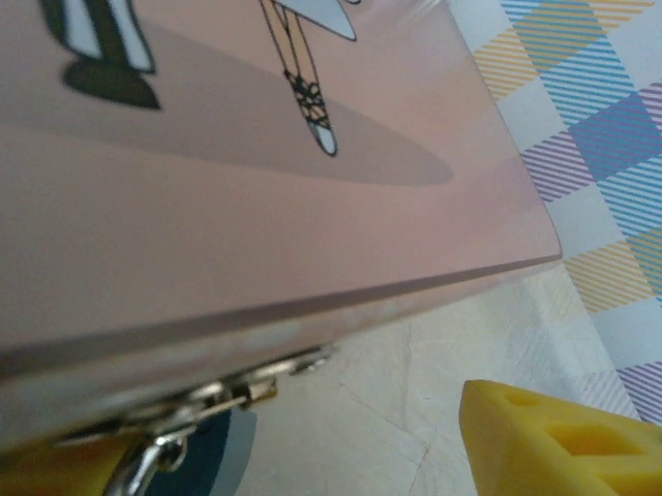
- the point at 394,476 range from camera: 6 inches
- dist the point at 523,101 to the padlock at 132,471: 27 inches
- real distance the point at 280,447 to the point at 394,476: 2 inches
- the point at 280,447 depth estimate: 5 inches
- the point at 484,419 camera distance: 3 inches
